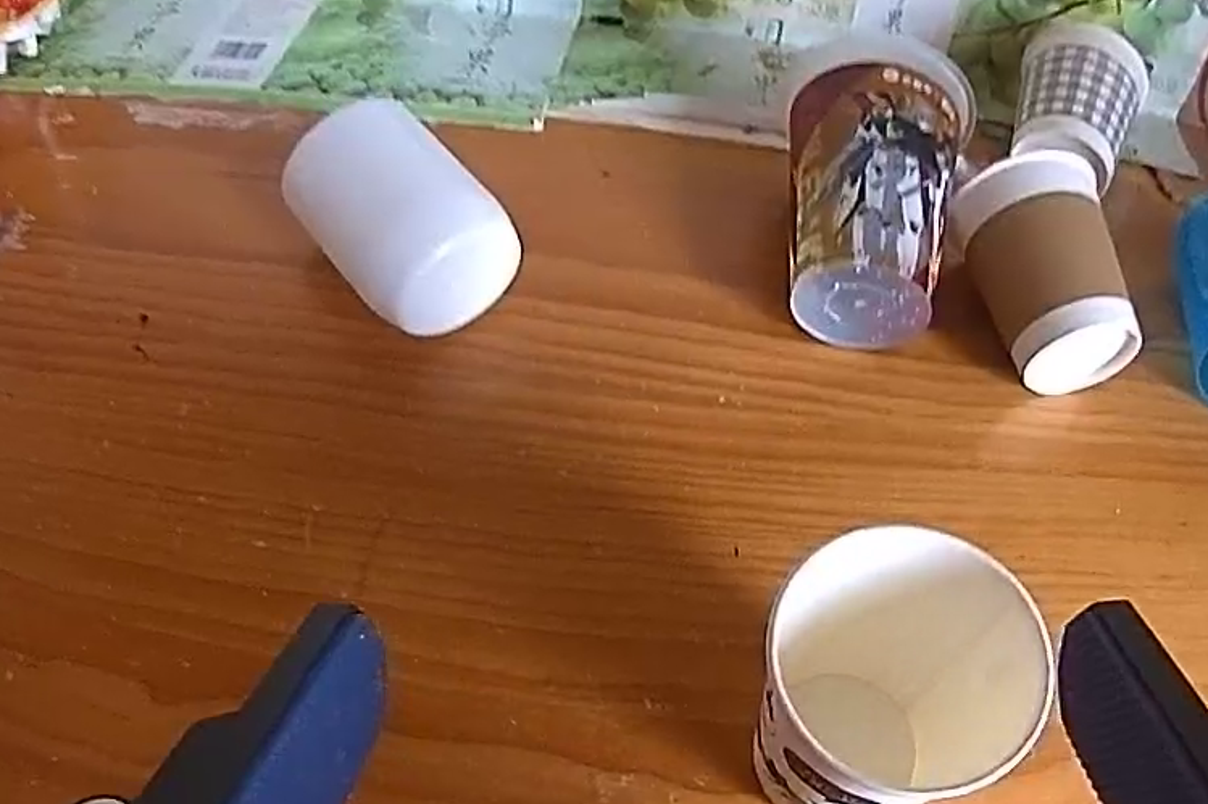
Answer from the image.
Which of these is closer to the viewer: the printed cup @ 884,113 or the white paper cup @ 912,666? -> The white paper cup.
Determine the physical width of the white plastic cup @ 391,208. -> 6.0cm.
What's the grasp width for the printed cup @ 884,113? -> 6.2cm.
distance from camera to the white plastic cup @ 391,208? -> 34.3cm.
